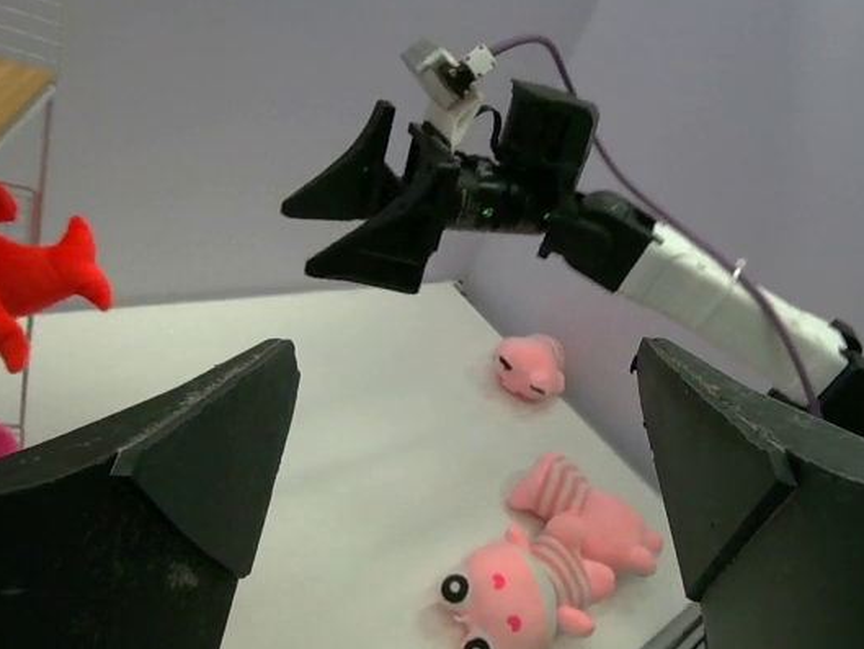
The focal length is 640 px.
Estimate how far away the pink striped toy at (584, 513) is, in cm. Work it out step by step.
Physical size ≈ 18.6 cm
Endpoints: (526, 474), (655, 560)
Size in the image = sqrt((655 - 526)^2 + (560 - 474)^2) = 155 px
Distance from the camera = focal length * physical size / size in the image = 640 * 18.6 / 155 = 76.8 cm
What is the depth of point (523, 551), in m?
0.69
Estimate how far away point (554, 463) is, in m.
0.84
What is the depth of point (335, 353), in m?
0.95
